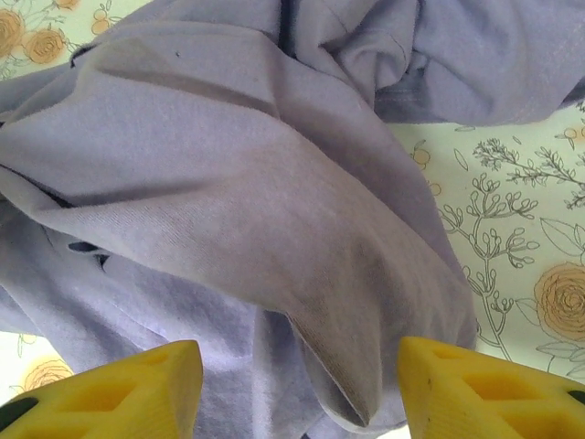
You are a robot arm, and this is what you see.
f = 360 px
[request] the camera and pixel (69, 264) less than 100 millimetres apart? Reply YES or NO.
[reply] NO
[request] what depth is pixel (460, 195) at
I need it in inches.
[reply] 7.7 inches or so.
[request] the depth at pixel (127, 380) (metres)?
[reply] Somewhere near 0.070 metres.
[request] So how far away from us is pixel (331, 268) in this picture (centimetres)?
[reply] 10.9 centimetres, roughly.
